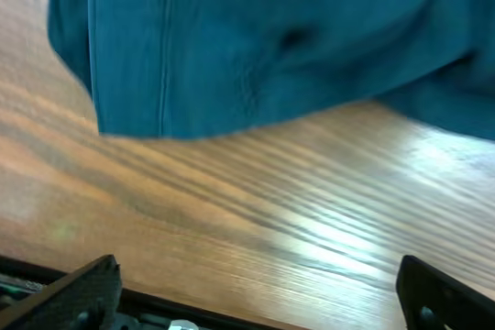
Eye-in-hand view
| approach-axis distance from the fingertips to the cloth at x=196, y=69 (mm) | 122 |
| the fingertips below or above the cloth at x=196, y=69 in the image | below |
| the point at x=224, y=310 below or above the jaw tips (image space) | below |
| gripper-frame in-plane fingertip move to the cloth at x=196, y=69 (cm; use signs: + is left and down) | [+3.9, -4.5] |
